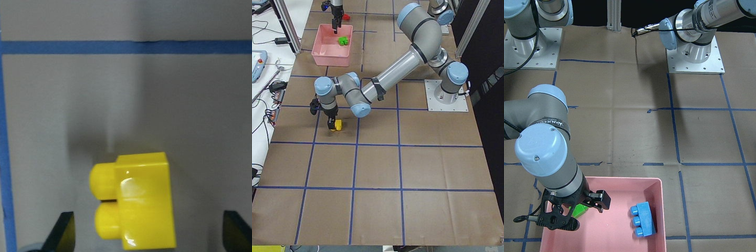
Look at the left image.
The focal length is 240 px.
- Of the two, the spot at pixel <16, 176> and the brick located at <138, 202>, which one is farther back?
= spot at pixel <16, 176>
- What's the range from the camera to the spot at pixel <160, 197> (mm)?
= 161
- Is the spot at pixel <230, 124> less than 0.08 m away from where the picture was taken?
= No
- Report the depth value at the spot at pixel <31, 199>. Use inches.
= 8.1
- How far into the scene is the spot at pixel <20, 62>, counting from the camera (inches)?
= 7.5
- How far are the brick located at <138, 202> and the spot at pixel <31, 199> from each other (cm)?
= 9.8
